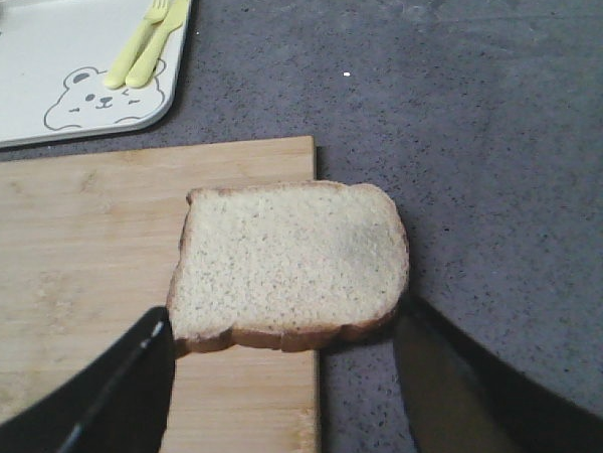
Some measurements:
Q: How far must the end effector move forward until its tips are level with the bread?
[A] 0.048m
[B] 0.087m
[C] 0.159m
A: C
